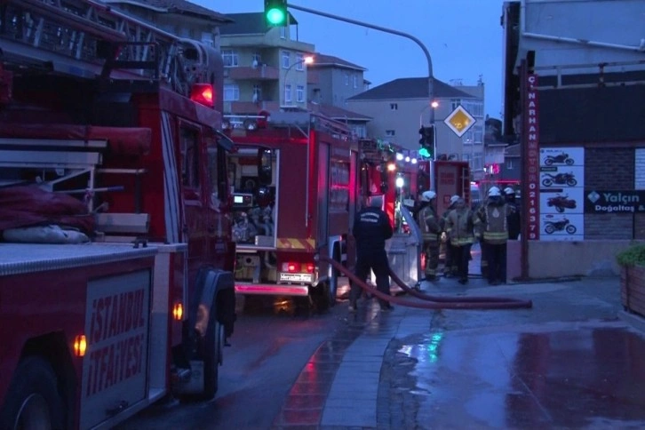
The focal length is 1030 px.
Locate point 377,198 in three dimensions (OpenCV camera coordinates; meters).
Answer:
(0.86, -0.26, 16.20)

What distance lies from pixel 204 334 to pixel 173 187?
131cm

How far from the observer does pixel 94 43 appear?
27.3ft

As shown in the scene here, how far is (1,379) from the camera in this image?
4832 millimetres

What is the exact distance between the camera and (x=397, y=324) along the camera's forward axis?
14.1m

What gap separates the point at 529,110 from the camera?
18172 millimetres

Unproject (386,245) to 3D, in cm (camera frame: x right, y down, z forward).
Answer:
(113, 54, 1831)

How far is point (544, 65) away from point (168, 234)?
1390cm

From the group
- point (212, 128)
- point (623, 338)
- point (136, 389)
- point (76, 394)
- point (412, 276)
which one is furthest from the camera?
point (412, 276)

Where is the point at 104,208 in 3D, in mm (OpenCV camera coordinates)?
(-1648, -50, 7789)

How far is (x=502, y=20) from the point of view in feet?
77.8

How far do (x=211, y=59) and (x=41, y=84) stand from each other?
2982mm

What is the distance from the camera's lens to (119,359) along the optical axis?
651 centimetres

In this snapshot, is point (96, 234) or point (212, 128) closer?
point (96, 234)

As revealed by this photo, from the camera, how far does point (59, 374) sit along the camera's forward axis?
18.7 feet

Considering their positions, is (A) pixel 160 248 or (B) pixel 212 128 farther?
(B) pixel 212 128

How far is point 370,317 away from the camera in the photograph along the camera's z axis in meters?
15.2

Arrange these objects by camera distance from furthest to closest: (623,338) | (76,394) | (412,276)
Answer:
1. (412,276)
2. (623,338)
3. (76,394)

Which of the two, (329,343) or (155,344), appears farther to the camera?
(329,343)

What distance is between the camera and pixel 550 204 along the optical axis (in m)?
18.3

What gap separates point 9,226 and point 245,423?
8.61 ft

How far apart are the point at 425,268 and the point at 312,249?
245 inches

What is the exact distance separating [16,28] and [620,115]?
13.1 metres
